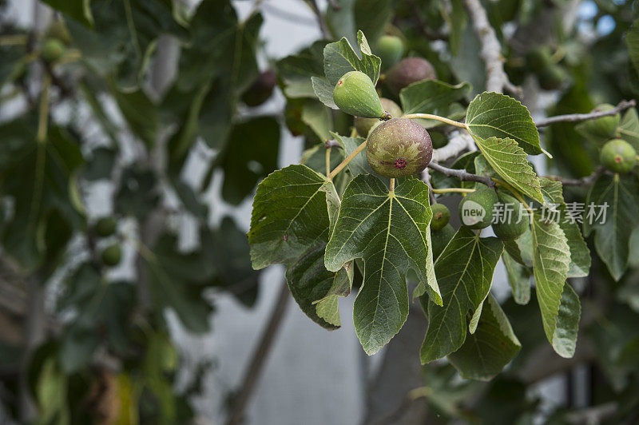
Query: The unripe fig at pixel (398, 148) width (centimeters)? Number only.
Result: 4.0
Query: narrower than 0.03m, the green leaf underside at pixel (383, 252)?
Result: Nope
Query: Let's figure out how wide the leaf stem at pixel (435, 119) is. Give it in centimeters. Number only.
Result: 0.3
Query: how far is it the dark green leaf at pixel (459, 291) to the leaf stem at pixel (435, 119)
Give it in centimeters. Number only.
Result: 11.6
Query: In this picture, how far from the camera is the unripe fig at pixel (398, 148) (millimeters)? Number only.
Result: 531
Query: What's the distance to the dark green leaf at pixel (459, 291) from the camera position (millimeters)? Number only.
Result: 602
